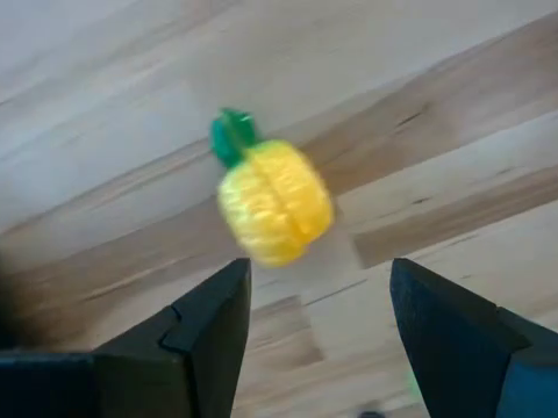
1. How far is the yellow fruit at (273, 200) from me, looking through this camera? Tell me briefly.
About 16.5 centimeters from the camera.
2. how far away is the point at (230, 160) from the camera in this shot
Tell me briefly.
Roughly 18.5 centimeters from the viewpoint.
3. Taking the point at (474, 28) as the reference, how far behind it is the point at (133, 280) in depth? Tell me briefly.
That's about 4.7 centimeters.
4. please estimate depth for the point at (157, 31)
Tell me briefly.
I'd say 19.9 centimeters.
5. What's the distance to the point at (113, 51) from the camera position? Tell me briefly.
I'd estimate 20.4 centimeters.
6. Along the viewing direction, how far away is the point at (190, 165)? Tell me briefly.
20.8 centimeters or so.
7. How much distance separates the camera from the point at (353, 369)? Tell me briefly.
It's roughly 21.8 centimeters from the lens.
